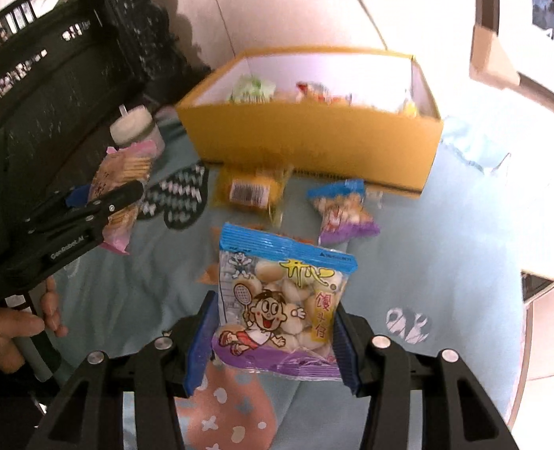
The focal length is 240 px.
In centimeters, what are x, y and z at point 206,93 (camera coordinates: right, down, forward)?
(-10.8, -20.5, 33.0)

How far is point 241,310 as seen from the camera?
0.330ft

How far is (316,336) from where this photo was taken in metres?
0.096

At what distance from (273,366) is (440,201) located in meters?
0.284

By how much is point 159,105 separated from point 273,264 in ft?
1.813

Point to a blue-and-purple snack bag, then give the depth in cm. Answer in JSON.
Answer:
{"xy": [343, 213], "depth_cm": 25.6}

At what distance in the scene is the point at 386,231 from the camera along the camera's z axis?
255 millimetres

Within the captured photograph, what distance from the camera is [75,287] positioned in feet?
0.952

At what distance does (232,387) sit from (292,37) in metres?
0.538

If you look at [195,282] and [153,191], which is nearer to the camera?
[195,282]

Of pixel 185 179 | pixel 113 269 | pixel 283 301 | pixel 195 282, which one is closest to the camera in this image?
pixel 283 301

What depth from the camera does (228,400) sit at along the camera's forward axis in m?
0.183

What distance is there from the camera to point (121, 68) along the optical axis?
1.239 ft

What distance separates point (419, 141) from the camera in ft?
0.671

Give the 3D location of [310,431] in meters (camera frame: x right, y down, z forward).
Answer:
(0.030, 0.179, 0.155)

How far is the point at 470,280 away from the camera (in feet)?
0.650

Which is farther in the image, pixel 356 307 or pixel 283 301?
pixel 356 307

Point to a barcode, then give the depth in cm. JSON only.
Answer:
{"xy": [250, 191], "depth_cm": 27.5}

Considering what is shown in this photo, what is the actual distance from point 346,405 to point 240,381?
10.1 centimetres
